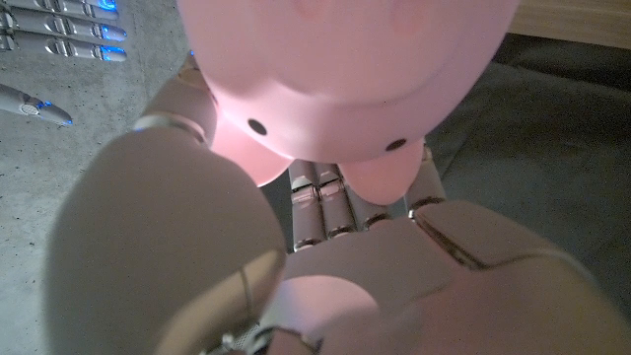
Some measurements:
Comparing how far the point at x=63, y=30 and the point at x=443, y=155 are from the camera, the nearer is the point at x=63, y=30.
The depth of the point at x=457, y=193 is 53.9 cm.
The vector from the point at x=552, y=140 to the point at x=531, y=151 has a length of 3.3 cm.
